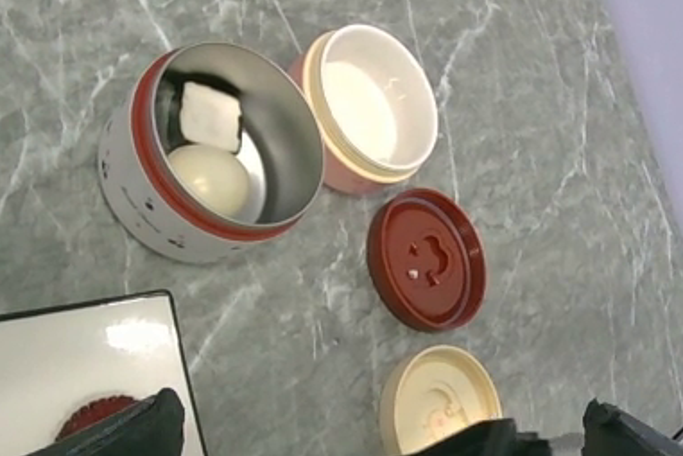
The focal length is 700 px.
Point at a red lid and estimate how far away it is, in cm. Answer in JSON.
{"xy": [423, 246], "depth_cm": 57.7}
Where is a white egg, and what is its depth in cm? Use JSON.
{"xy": [208, 173], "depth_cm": 40.0}
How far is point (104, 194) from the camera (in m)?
0.413
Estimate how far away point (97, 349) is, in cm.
37.8
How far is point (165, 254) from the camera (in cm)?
42.0
